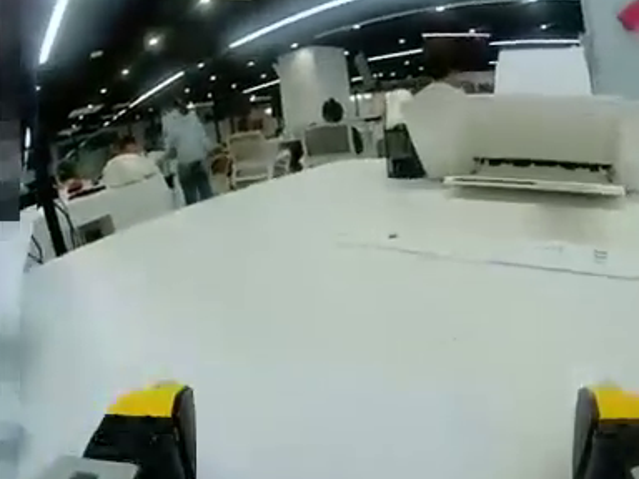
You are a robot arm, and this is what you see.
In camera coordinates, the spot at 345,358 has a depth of 7.1 inches.
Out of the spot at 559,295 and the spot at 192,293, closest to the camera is the spot at 559,295.
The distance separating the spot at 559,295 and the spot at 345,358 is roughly 5.7 inches.
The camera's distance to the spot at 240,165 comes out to 141.3 inches.
